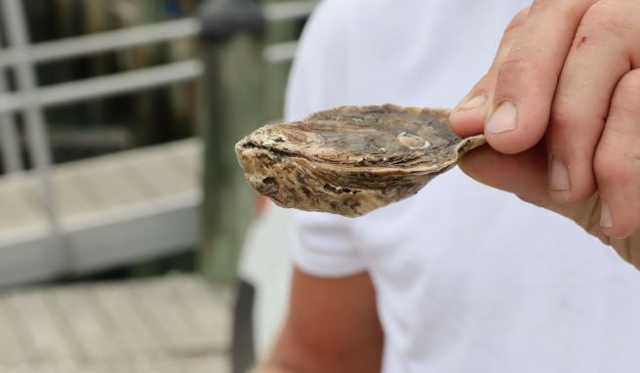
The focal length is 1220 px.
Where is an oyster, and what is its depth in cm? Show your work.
Pixel: (350, 157)
Opposite edges: (243, 169), (483, 142)
Span in the image = sqrt((483 - 243)^2 + (169 - 142)^2) = 242 px
Real span: about 8.0 cm
Depth = focal length * real span / span in the image = 1220 * 8.0 / 242 = 40.3 cm
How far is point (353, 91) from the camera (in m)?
0.559
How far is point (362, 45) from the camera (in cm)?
55.9
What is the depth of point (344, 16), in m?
0.567
